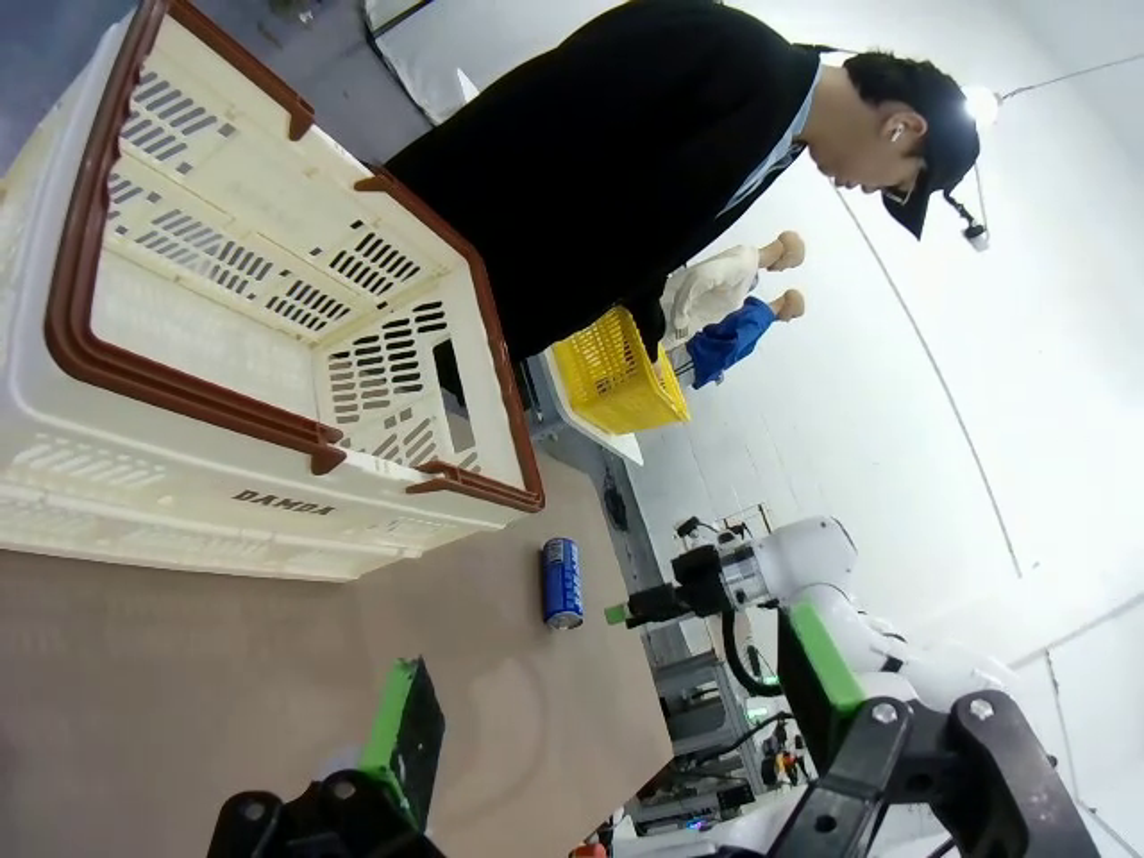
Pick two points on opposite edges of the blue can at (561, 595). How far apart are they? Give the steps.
Real span: about 13.3 cm
Edges: (558, 538), (564, 627)
Span in pixels = sqrt((564 - 558)^2 + (627 - 538)^2) = 89 px
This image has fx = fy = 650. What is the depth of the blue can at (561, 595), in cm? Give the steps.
Depth = focal length * real span / span in pixels = 650 * 13.3 / 89 = 97.1 cm
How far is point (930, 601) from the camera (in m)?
3.746
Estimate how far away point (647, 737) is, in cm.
105.2
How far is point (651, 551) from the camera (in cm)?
476.1
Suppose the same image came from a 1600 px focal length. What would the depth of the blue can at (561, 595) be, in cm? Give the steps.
Depth = focal length * real span / span in pixels = 1600 * 13.3 / 89 = 239.1 cm
